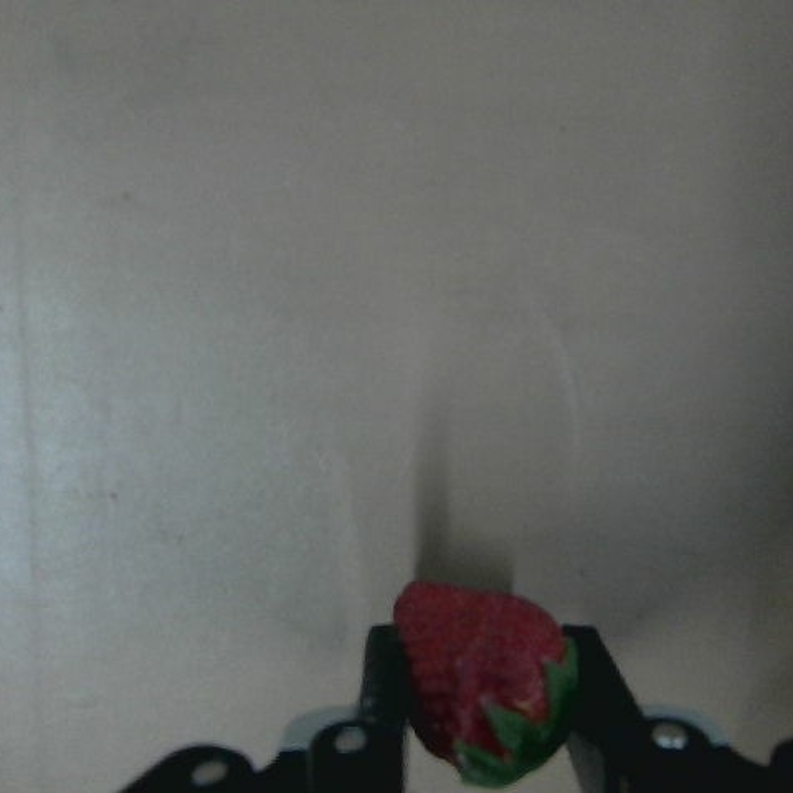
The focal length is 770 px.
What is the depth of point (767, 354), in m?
0.157
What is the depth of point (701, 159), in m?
0.149
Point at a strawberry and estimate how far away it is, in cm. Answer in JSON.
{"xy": [493, 661], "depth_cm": 12.9}
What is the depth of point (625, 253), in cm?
15.2
